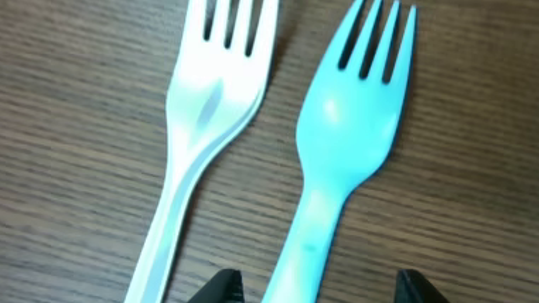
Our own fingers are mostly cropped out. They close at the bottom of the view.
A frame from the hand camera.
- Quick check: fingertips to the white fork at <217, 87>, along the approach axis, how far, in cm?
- 5.5 cm
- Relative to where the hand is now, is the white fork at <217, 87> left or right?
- left
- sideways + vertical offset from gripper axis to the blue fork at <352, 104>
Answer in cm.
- right by 0.8 cm, then up by 2.5 cm
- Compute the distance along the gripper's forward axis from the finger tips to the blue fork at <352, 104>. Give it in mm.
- 41 mm
